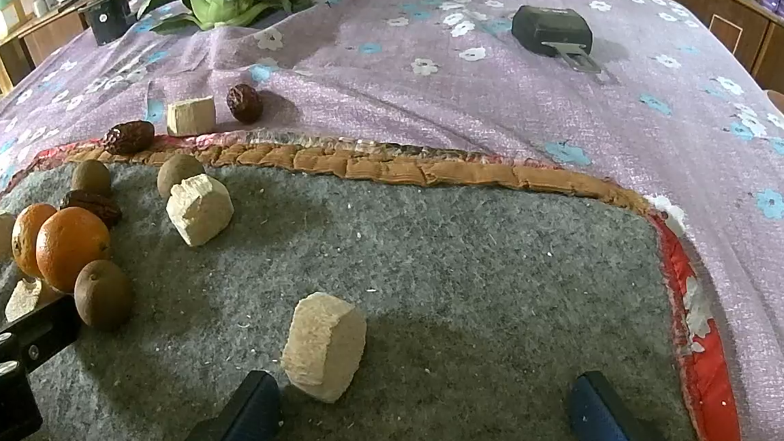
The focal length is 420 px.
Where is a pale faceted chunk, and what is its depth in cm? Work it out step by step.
Pixel: (325, 345)
Edges: (310, 396), (338, 298)
Size in the image = √((338 - 310)² + (396 - 298)²) = 102 px
Actual size ≈ 2.8 cm
Distance from the camera = focal length · actual size / size in the image = 420 · 2.8 / 102 = 11.5 cm
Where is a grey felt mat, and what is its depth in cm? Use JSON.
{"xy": [449, 261], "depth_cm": 14.1}
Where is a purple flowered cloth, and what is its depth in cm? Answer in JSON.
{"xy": [552, 104], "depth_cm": 21.3}
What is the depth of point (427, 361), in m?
0.120
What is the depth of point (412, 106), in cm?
20.0
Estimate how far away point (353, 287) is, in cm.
13.6
